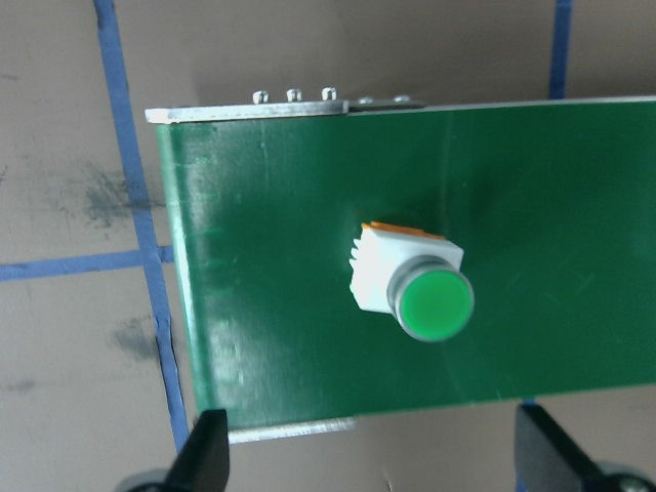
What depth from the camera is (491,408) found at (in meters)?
0.337

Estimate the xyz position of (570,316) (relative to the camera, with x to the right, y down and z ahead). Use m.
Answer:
(0.118, 0.036, 0.236)

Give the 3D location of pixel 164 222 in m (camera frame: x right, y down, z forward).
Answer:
(-0.097, -0.012, 0.272)

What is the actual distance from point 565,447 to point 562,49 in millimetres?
231

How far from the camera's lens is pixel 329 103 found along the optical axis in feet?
0.638

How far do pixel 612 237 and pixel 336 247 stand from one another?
0.437 feet

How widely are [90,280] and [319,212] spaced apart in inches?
6.18

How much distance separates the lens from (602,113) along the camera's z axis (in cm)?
20.9

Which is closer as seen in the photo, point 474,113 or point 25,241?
point 474,113

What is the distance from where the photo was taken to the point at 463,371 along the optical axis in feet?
0.777

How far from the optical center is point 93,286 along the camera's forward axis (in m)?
0.278

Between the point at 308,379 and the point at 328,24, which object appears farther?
the point at 328,24

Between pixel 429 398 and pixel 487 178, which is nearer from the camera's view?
pixel 487 178

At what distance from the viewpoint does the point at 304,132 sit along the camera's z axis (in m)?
0.195

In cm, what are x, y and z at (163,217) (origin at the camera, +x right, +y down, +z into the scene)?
(-9.7, -1.4, 27.1)

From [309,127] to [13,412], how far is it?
0.266 metres

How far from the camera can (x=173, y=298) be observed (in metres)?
0.286

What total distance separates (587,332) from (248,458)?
0.757 feet

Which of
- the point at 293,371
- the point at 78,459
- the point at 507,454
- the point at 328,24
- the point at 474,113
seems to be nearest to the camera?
the point at 474,113

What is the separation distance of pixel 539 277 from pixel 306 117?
0.134 meters

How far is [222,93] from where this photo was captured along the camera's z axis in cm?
25.5

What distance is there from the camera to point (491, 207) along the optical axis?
21.5cm

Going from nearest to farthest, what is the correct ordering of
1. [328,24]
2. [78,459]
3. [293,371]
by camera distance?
1. [293,371]
2. [328,24]
3. [78,459]
